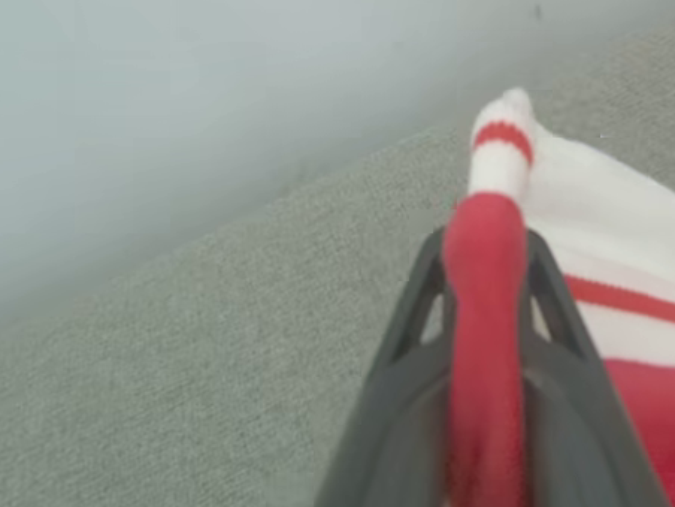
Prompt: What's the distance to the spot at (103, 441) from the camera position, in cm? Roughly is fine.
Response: ~24 centimeters

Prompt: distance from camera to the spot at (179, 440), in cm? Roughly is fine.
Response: ~23 centimeters

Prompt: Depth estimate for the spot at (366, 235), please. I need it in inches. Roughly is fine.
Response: ~10 inches

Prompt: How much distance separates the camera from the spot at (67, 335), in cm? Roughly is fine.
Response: ~27 centimeters

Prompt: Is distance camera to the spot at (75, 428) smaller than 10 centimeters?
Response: no

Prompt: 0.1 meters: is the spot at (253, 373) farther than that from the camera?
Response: yes

